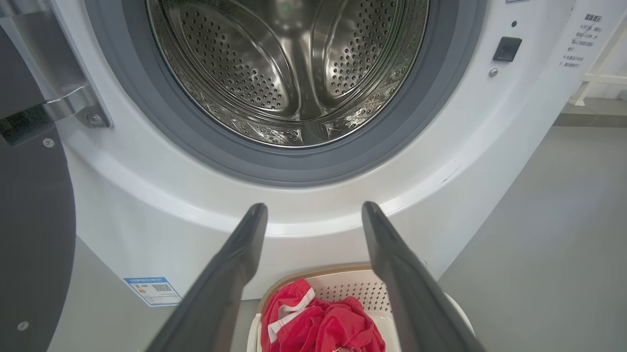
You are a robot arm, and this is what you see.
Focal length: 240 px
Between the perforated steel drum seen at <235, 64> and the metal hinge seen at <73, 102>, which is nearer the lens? metal hinge
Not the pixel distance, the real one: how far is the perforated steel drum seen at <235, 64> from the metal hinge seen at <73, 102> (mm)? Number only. 415
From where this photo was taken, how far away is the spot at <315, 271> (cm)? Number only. 40.8
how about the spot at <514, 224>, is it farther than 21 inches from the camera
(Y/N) Y
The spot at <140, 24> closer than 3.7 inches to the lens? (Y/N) N
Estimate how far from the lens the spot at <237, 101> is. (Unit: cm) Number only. 61.2
